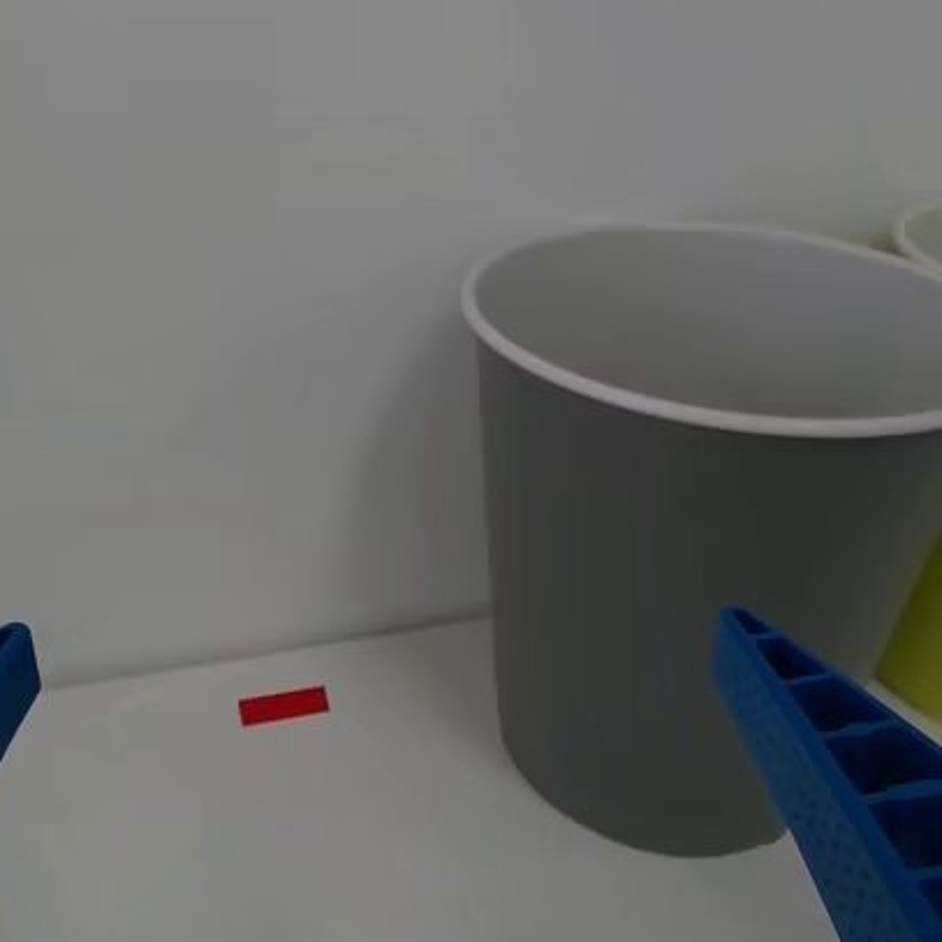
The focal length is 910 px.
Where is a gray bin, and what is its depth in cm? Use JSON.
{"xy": [642, 438], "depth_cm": 28.9}
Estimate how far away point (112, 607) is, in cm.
47.4
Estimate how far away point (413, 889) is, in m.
0.376
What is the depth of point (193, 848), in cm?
39.5
